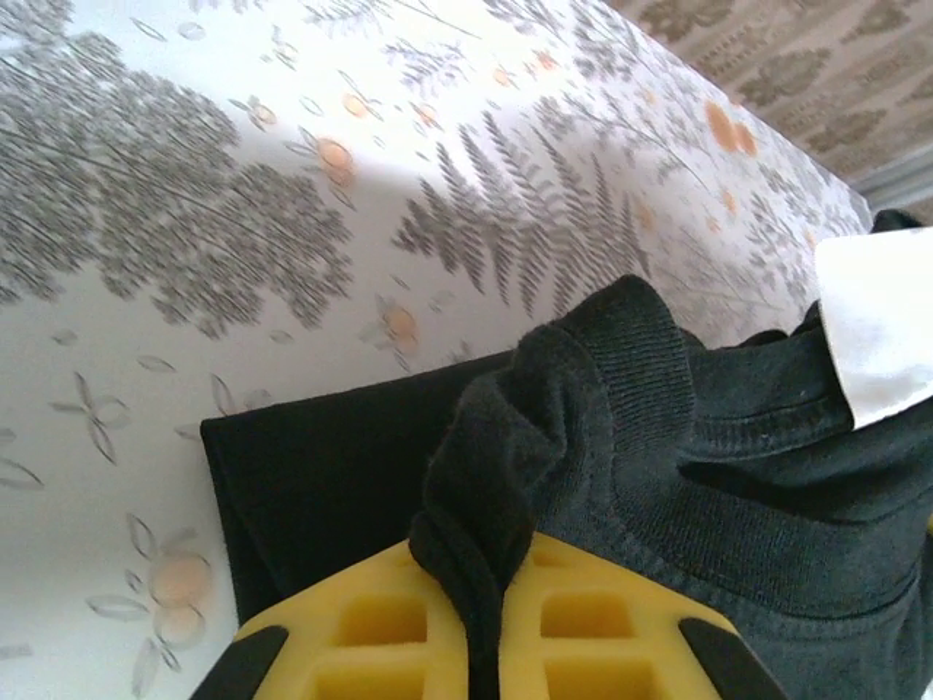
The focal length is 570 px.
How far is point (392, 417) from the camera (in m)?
0.168
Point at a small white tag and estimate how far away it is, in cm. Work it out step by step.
Location: (875, 328)
Edge pixels: (873, 234), (884, 417)
Size in the image = sqrt((884 - 873)**2 + (417 - 234)**2) = 183 px
Actual size ~ 4.7 cm
Distance = focal length * actual size / size in the image = 570 * 4.7 / 183 = 14.6 cm
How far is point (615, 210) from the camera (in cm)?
29.2
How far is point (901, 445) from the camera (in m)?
0.149
